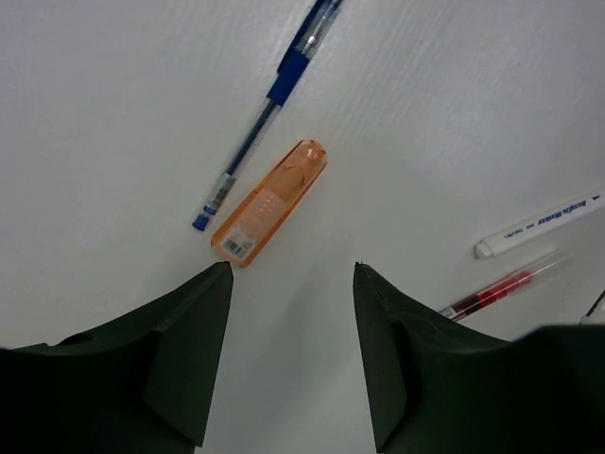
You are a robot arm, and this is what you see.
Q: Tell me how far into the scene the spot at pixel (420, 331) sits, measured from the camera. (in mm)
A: Maybe 80 mm.
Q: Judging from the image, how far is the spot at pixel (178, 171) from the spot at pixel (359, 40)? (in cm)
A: Around 12.6 cm, point to point.
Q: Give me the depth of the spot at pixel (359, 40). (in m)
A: It's roughly 0.205 m from the lens.
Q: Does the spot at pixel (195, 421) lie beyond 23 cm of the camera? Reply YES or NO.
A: NO
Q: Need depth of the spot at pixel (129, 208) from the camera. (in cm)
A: Around 21.5 cm.
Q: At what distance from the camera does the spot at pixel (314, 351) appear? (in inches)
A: It's 9.6 in away.
